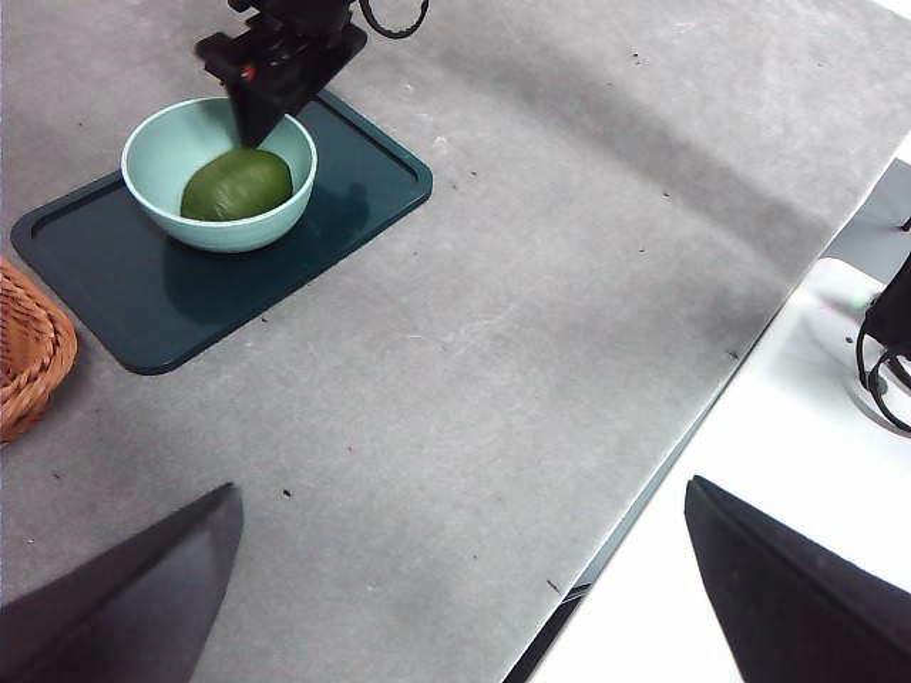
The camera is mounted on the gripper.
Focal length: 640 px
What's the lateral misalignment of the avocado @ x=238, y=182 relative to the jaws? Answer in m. Looks like 0.150 metres to the left.
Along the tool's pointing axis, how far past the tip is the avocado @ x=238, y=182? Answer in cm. 33.0 centimetres along the approach axis.
